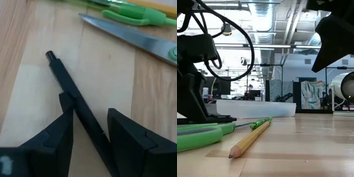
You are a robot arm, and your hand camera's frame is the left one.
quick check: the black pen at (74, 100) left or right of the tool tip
I'm going with left.
